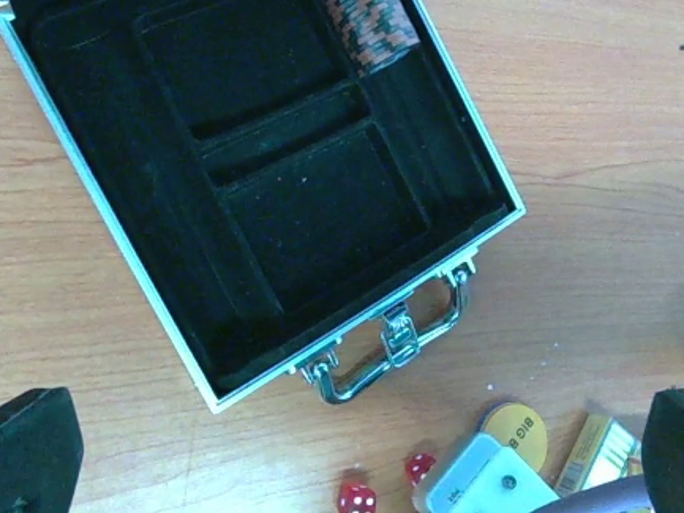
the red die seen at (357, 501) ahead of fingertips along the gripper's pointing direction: 15.2 cm
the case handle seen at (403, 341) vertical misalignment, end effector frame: down 13.8 cm
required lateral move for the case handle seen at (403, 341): right
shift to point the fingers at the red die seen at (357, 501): left 0.2 cm, down 20.2 cm
